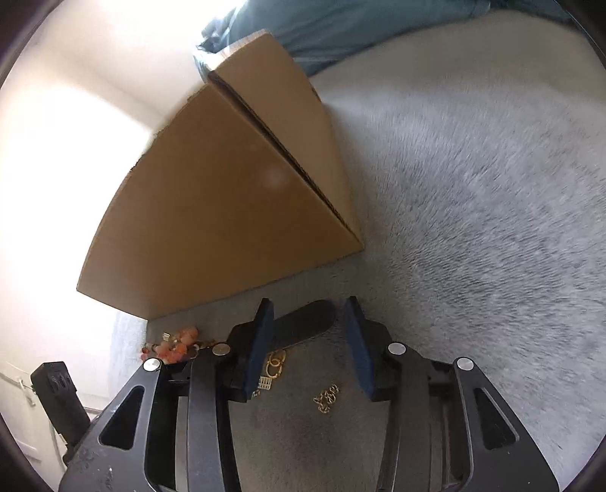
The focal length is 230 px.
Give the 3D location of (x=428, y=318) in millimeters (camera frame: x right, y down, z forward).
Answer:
(49, 28, 83)

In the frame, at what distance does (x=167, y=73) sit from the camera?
113.6 centimetres

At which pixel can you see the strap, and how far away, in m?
[303,322], 0.119 m

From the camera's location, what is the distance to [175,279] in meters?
0.149

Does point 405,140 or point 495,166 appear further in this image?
point 405,140

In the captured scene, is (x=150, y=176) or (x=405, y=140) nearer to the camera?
(x=150, y=176)

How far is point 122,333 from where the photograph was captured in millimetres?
316

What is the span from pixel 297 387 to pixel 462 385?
80 millimetres

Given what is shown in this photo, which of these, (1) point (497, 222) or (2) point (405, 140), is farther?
(2) point (405, 140)

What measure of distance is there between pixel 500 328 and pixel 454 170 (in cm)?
8.2

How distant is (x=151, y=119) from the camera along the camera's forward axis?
140.0 cm

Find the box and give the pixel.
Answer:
[227,211]

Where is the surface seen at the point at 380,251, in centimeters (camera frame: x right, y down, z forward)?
(3.5, 0.1, 11.2)

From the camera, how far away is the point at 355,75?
21.7cm

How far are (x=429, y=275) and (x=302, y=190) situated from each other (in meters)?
0.064

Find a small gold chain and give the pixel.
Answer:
[327,396]

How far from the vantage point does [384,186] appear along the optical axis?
126mm

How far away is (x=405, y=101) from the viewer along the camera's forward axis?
0.480 ft

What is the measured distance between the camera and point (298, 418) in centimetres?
9.5

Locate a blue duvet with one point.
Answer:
(341, 30)

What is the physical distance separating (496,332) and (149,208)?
0.506 ft
